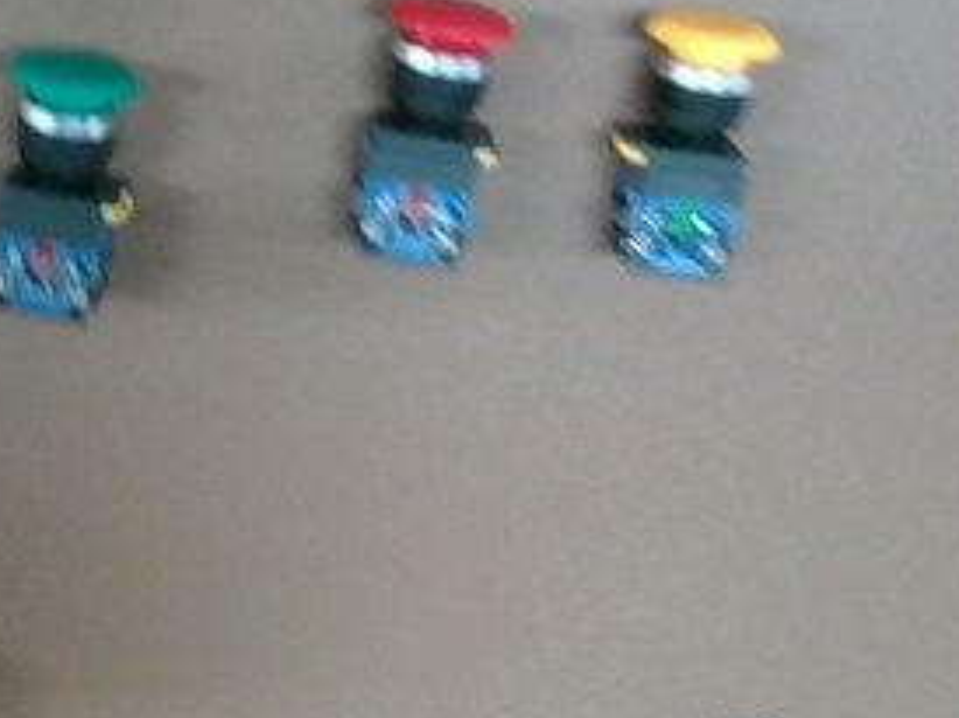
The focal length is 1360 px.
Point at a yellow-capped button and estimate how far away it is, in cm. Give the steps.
Pixel: (708, 40)
Opposite edges: (645, 31), (777, 48)
Size in the image = sqrt((777 - 645)^2 + (48 - 31)^2) = 133 px
Real size ≈ 3.8 cm
Depth = focal length * real size / size in the image = 1360 * 3.8 / 133 = 38.9 cm
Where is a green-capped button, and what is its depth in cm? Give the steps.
Pixel: (68, 78)
Opposite edges: (15, 82), (138, 82)
Size in the image = 138 - 15 = 123 px
Real size ≈ 3.5 cm
Depth = focal length * real size / size in the image = 1360 * 3.5 / 123 = 38.7 cm
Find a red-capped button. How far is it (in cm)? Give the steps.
Pixel: (435, 22)
Opposite edges: (388, 14), (512, 34)
Size in the image = sqrt((512 - 388)^2 + (34 - 14)^2) = 126 px
Real size ≈ 3.6 cm
Depth = focal length * real size / size in the image = 1360 * 3.6 / 126 = 38.9 cm
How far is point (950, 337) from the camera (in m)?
0.457
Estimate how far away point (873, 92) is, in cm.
42.9
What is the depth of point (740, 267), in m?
0.447
